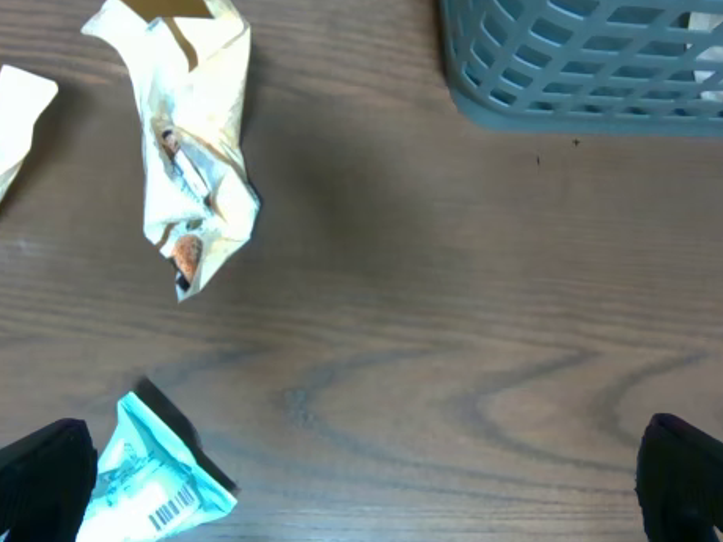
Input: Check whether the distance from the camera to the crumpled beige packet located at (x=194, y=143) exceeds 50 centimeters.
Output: No
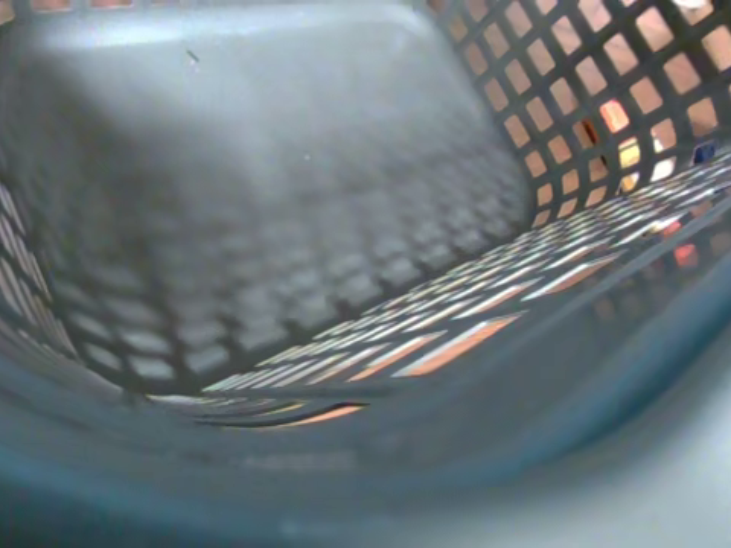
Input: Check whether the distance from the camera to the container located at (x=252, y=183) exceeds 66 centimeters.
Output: No
